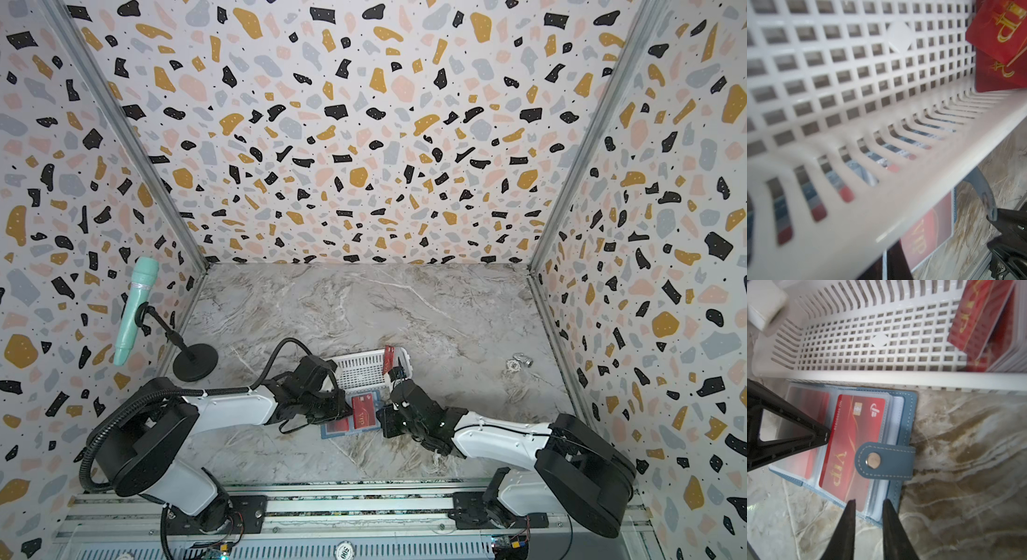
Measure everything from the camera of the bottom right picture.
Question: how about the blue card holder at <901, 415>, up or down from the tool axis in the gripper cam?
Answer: up

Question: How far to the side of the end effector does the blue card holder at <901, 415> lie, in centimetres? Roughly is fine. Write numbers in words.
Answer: right three centimetres

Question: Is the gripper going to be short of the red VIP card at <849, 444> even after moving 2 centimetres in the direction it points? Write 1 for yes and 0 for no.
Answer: 1

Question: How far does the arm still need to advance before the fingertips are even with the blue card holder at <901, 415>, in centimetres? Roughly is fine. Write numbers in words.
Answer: five centimetres

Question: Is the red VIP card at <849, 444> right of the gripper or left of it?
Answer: left

